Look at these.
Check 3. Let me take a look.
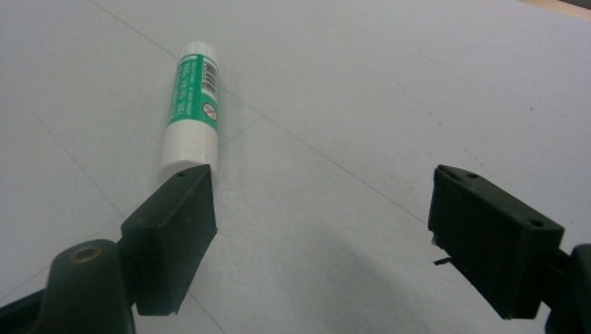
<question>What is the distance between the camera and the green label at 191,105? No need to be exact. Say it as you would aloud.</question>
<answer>Fifteen centimetres</answer>
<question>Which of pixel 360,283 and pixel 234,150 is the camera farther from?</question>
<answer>Pixel 234,150</answer>
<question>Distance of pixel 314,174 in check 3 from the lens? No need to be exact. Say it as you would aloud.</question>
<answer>Sixteen centimetres</answer>
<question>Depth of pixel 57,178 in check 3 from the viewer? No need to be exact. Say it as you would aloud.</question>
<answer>Fifteen centimetres</answer>
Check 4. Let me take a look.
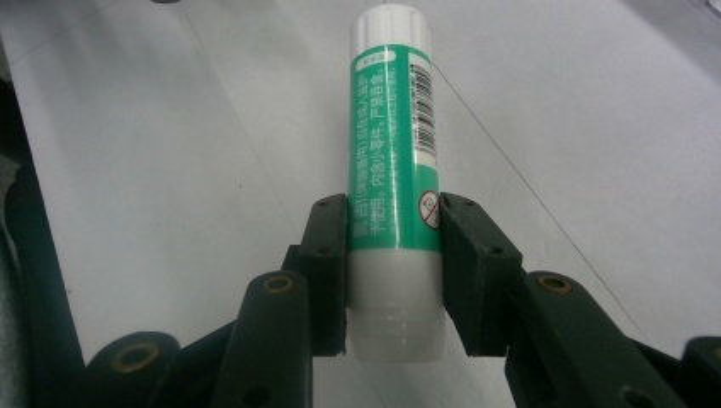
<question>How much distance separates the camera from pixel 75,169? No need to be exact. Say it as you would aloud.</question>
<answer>Eighteen centimetres</answer>
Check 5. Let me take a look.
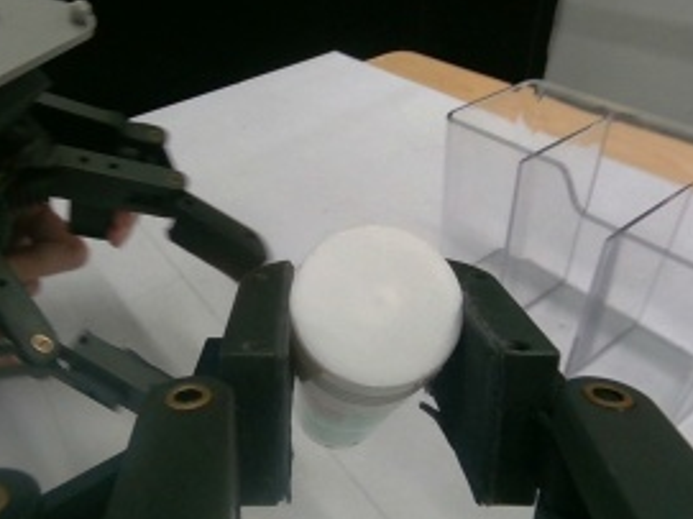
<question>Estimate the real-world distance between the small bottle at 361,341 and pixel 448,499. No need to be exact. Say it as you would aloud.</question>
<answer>Fifteen centimetres</answer>
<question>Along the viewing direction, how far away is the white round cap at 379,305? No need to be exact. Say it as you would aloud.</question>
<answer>Nine centimetres</answer>
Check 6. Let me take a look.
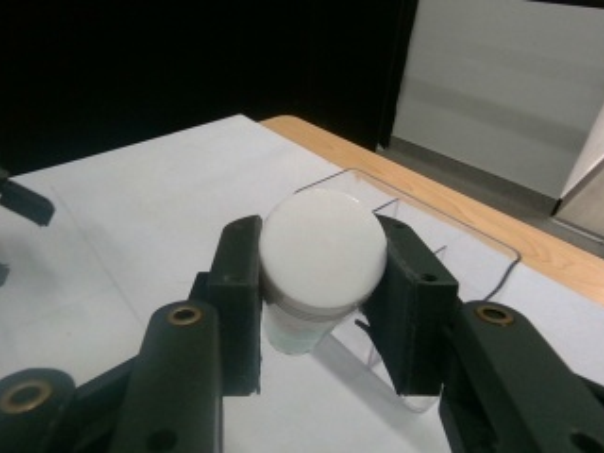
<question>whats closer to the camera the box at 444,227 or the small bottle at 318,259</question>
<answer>The small bottle</answer>
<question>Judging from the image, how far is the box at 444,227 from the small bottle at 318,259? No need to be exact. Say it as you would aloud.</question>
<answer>Twenty centimetres</answer>
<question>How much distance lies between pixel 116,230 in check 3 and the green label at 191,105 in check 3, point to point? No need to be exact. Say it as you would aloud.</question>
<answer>Seven centimetres</answer>
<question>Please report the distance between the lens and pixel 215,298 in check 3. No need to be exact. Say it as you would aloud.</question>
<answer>Twelve centimetres</answer>
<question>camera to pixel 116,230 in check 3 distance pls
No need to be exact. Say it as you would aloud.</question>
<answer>Thirteen centimetres</answer>
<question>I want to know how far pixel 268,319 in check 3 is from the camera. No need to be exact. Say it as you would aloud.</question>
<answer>Eleven centimetres</answer>
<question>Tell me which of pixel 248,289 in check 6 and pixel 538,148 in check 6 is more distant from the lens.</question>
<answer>Pixel 538,148 in check 6</answer>
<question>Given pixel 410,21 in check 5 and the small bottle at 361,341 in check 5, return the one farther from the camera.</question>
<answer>Pixel 410,21 in check 5</answer>
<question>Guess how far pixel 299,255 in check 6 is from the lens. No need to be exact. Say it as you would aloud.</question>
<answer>Nine centimetres</answer>
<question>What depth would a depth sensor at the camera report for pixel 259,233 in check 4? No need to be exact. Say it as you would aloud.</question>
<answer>Sixteen centimetres</answer>
